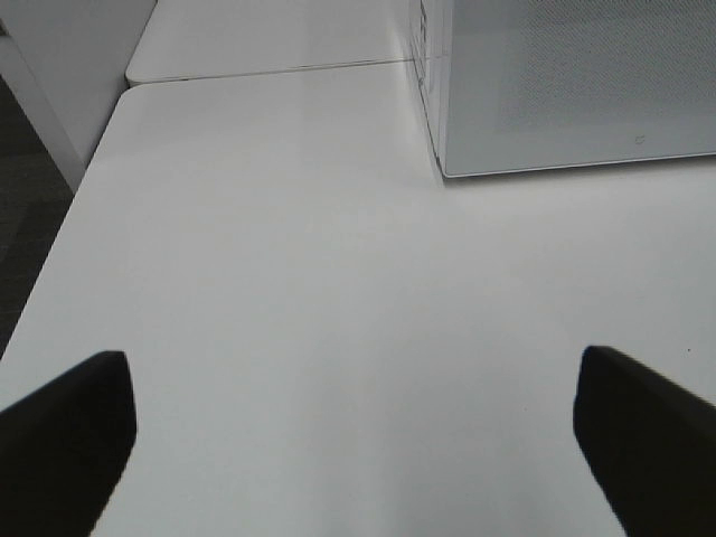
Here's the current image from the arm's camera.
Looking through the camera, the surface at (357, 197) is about 52.9 cm away.
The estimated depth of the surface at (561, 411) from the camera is 37.0 cm.
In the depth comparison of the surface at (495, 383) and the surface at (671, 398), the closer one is the surface at (671, 398).
